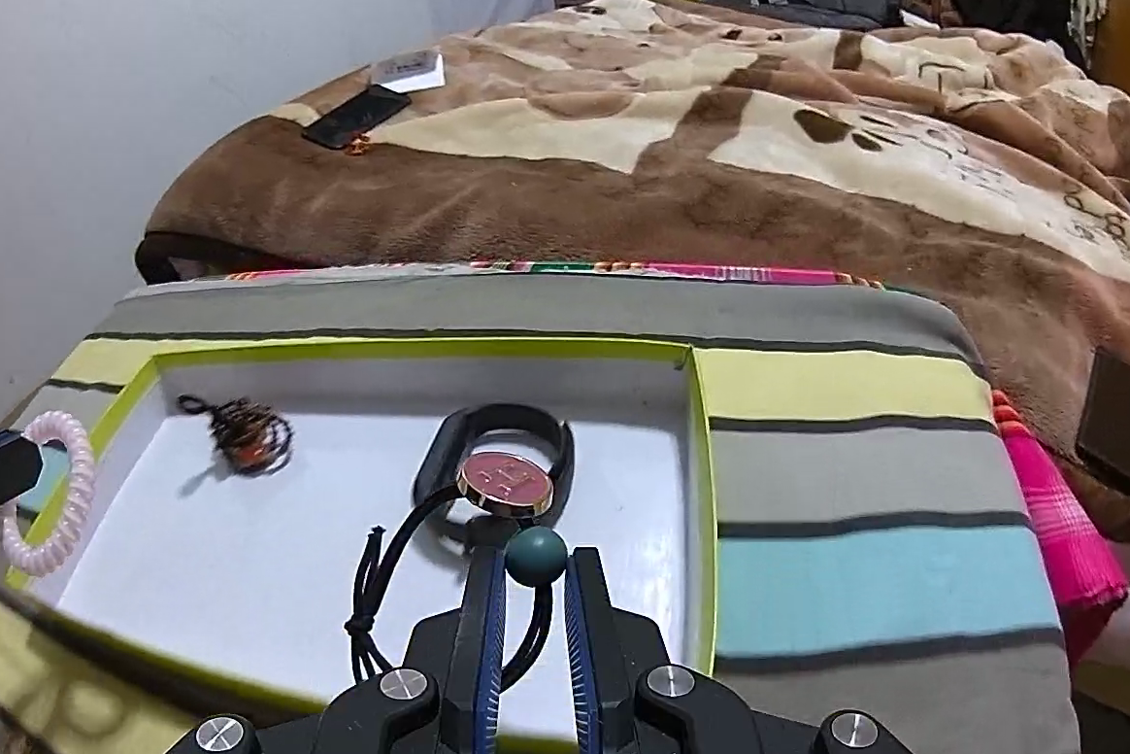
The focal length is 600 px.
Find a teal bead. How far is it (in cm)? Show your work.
Pixel: (535, 556)
Endpoints: (536, 527), (536, 586)
Span in the image = 586 - 527 = 59 px
True span ≈ 1.2 cm
Depth = focal length × true span / span in the image = 600 × 1.2 / 59 = 12.2 cm
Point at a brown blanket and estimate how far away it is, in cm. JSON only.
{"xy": [961, 166], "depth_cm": 51.9}
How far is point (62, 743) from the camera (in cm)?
15.8
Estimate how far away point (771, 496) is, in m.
0.209
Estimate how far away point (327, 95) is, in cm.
79.4
